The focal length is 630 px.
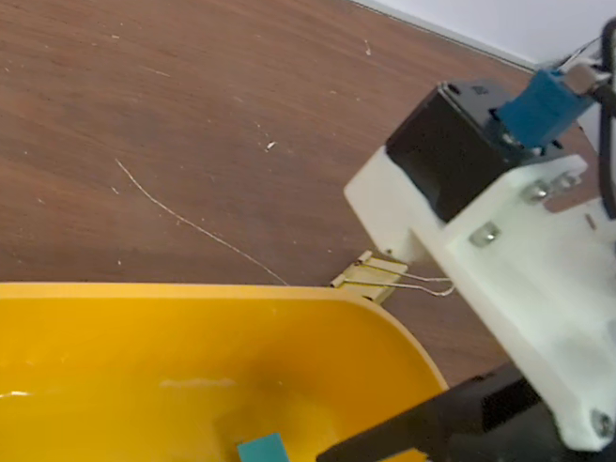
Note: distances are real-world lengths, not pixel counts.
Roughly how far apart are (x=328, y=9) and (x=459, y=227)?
43.6cm

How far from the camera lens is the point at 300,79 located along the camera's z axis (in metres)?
0.511

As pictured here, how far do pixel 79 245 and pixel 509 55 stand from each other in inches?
23.71

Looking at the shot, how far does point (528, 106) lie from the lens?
19.4 cm

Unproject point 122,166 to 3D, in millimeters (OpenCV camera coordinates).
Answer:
(-103, -33, 347)

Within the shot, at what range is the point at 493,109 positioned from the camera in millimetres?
203

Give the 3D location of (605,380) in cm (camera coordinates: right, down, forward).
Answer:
(6.7, 3.3, 19.3)

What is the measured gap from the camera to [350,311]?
309 mm

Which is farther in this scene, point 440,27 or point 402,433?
point 440,27

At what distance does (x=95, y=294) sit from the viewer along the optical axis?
8.50 inches

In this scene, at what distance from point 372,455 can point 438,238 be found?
80 mm

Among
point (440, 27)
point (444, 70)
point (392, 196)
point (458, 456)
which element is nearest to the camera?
point (458, 456)

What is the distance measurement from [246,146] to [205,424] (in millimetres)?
186

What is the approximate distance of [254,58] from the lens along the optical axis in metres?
0.486

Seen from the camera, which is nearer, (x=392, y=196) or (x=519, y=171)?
(x=519, y=171)

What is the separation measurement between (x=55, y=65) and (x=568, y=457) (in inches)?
11.63

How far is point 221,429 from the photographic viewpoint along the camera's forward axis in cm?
30.9

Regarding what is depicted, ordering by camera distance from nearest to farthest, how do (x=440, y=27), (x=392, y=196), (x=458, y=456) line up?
(x=458, y=456)
(x=392, y=196)
(x=440, y=27)

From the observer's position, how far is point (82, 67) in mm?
363

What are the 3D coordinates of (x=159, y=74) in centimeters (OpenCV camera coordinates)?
(-9.5, -9.5, 40.6)

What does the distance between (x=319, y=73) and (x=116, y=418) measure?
33.6 centimetres

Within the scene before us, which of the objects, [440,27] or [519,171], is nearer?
[519,171]

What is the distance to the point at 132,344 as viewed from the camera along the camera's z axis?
0.257 m
